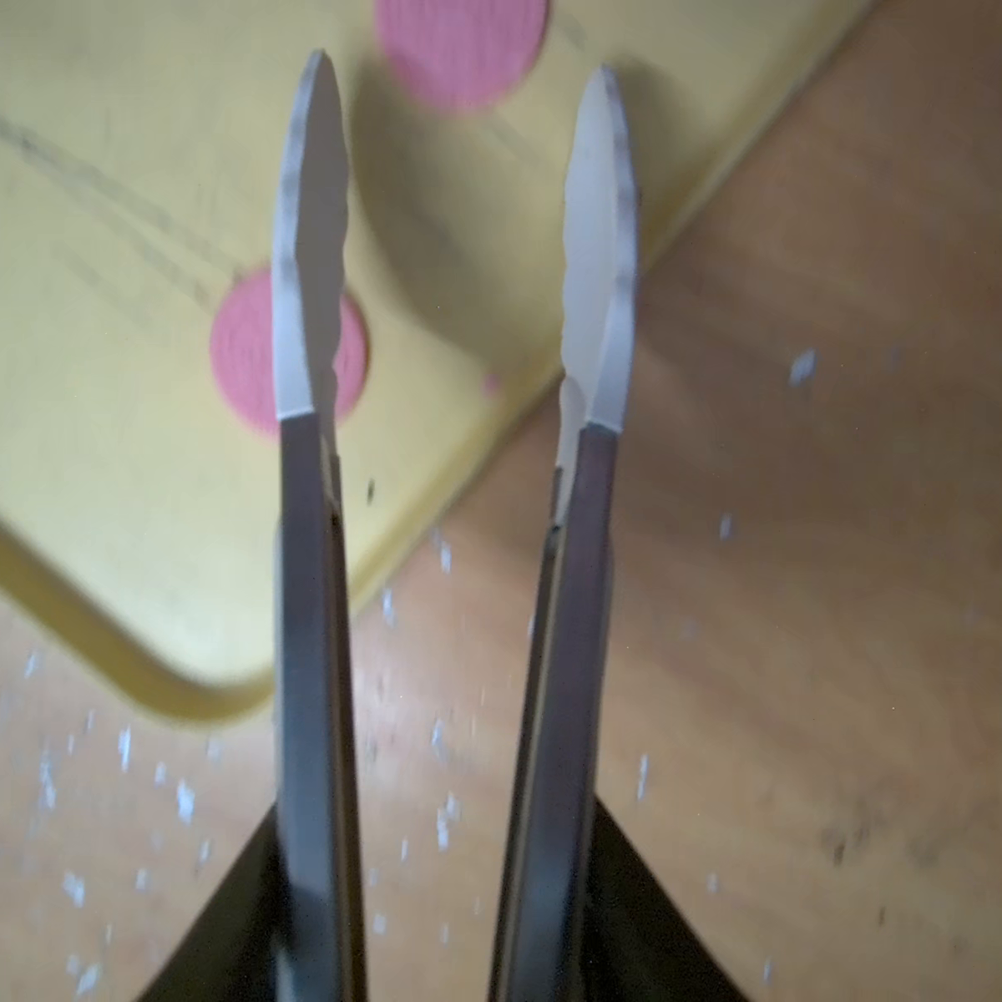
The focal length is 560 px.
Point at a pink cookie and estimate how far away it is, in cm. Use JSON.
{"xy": [458, 47], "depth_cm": 14.0}
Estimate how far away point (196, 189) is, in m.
0.148
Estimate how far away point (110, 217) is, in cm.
15.0
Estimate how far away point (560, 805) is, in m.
0.061
